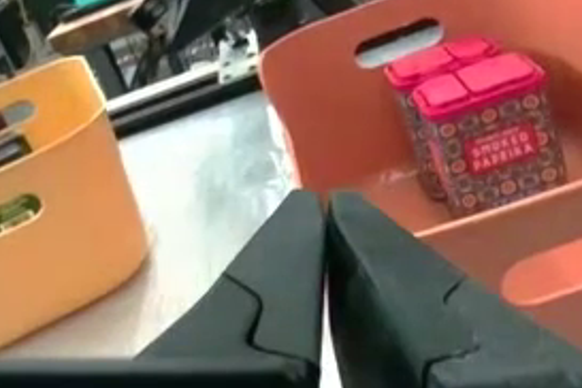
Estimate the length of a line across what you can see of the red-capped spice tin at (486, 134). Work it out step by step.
Actual size ≈ 6.5 cm
Opposite edges: (432, 153), (549, 113)
Apparent size = sqrt((549 - 432)^2 + (153 - 113)^2) = 124 px
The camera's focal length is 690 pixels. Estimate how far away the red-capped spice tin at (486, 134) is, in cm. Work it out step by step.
Distance from the camera = focal length * actual size / apparent size = 690 * 6.5 / 124 = 36.2 cm
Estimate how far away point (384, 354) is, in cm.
7.1
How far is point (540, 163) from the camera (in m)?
0.377
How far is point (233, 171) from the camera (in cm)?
59.8
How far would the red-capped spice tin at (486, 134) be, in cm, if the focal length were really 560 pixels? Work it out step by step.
Distance from the camera = focal length * actual size / apparent size = 560 * 6.5 / 124 = 29.4 cm
